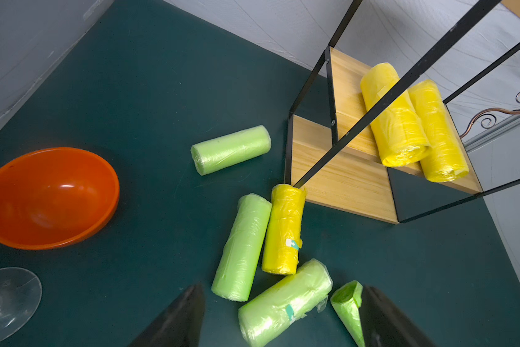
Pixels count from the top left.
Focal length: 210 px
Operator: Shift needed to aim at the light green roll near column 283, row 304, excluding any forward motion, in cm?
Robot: 0.0 centimetres to the left, 17.7 centimetres down
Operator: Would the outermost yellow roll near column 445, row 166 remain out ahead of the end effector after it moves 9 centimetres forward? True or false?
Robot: True
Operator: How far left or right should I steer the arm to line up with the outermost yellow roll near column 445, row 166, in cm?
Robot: 20.3 centimetres to the right
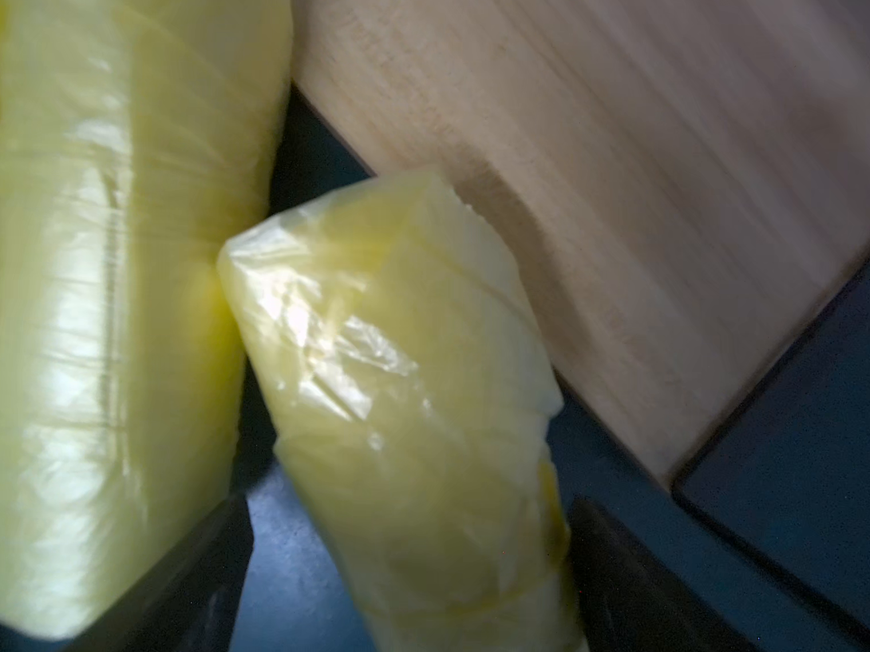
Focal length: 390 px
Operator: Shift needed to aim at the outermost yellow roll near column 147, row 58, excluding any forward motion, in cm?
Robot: 5.2 centimetres to the left, 9.5 centimetres up
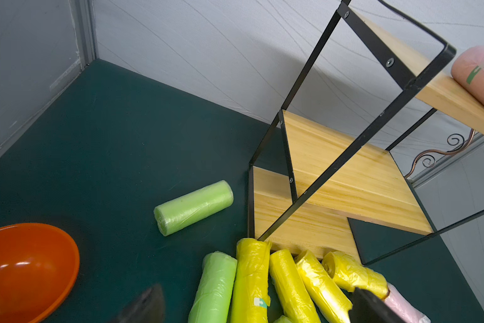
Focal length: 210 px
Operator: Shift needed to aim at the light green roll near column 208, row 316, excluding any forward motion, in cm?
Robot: 6.7 centimetres to the left, 19.0 centimetres down
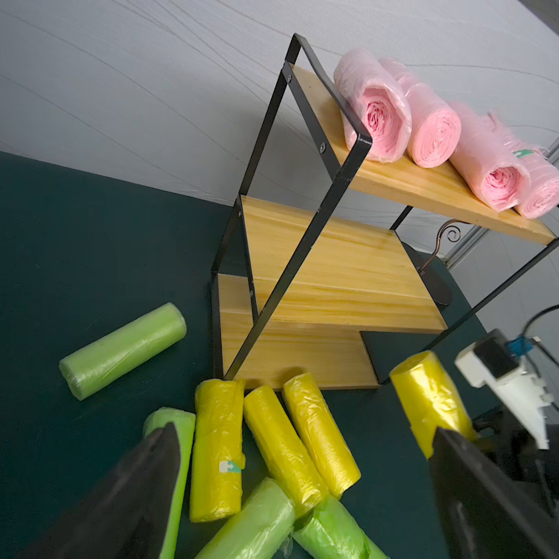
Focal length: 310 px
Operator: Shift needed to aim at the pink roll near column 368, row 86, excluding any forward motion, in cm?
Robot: 4.3 centimetres to the right, 9.7 centimetres up
